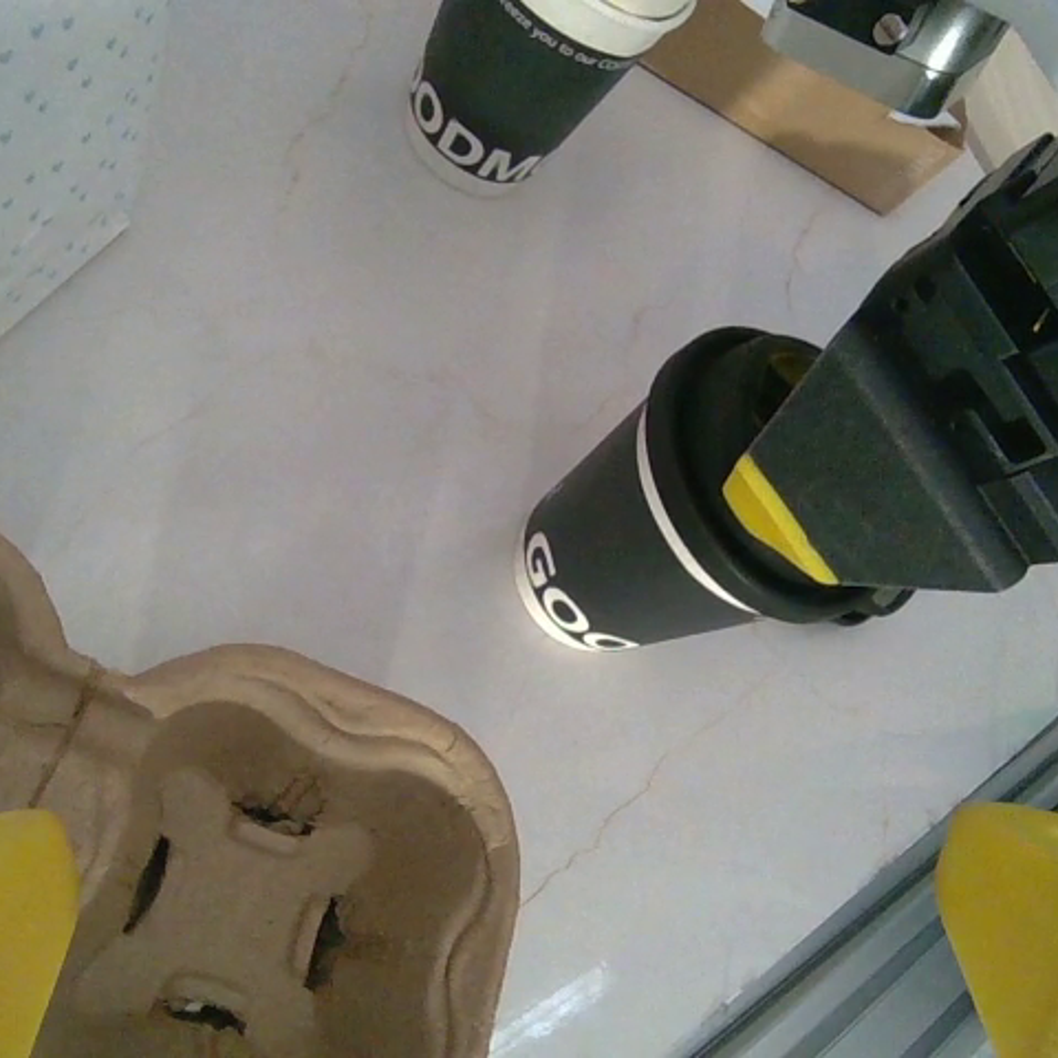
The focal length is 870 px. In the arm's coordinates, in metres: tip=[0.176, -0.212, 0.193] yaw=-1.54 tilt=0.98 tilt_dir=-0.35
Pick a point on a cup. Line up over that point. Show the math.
Cup: at (512, 71)
Where the gripper would land: (214, 892)
Gap right in the picture: about 0.063 m
Gap up in the picture: about 0.279 m
Picture right, in the arm's axes = (cos(yaw), sin(yaw)) = (cos(-1.54), sin(-1.54)) = (0.031, -1.000)
Picture up, in the arm's axes = (-sin(yaw), cos(yaw)) = (1.000, 0.031)
Move = gap right * picture right + gap up * picture up = 0.063 * (0.031, -1.000) + 0.279 * (1.000, 0.031) = (0.281, -0.054) m
Goal = tip + move = (0.176, -0.212) + (0.281, -0.054) = (0.457, -0.266) m
Distance to move = sqrt(0.281^2 + (-0.054)^2) = 0.286 m
Lined up already (within 0.02 m)? 0.286 >= 0.02, so no
